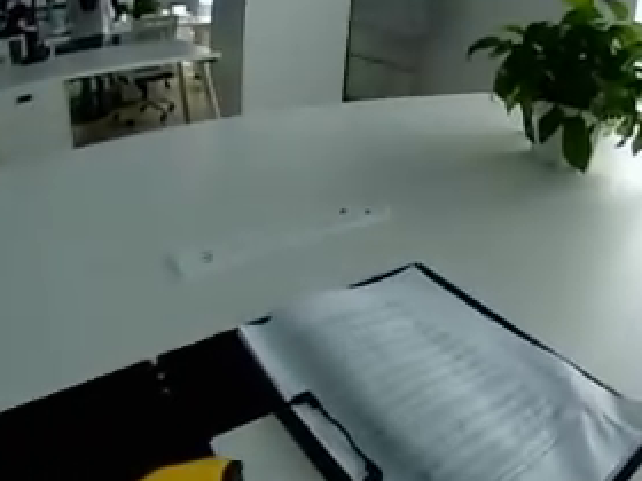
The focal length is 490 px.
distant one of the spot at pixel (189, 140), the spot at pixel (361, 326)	The spot at pixel (189, 140).
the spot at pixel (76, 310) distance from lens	47 cm.
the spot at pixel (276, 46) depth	280 cm.
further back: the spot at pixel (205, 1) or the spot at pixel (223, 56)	The spot at pixel (205, 1).
